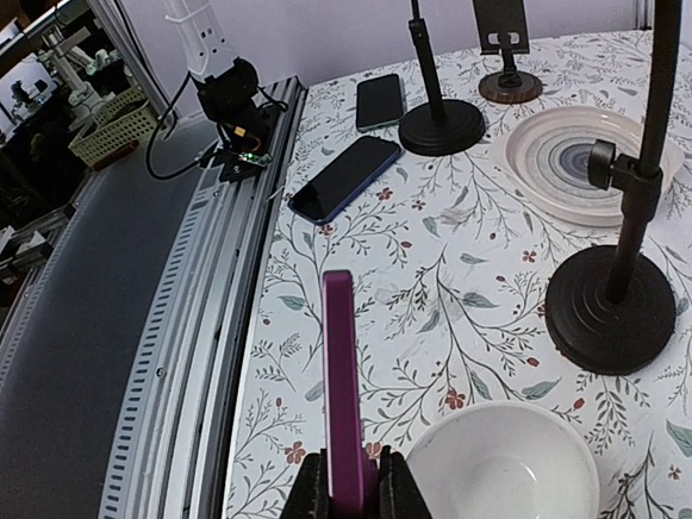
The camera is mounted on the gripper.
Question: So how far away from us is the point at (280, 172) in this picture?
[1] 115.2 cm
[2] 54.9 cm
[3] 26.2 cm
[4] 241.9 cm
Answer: [2] 54.9 cm

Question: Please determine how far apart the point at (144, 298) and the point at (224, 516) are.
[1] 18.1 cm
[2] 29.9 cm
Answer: [2] 29.9 cm

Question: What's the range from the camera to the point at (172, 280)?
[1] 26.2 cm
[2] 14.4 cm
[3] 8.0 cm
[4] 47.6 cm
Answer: [4] 47.6 cm

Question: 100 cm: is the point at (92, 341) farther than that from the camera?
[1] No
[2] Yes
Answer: [1] No

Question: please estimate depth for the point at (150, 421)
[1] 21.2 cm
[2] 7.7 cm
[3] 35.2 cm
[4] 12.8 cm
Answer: [3] 35.2 cm

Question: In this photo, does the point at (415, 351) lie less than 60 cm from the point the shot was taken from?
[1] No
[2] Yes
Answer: [2] Yes

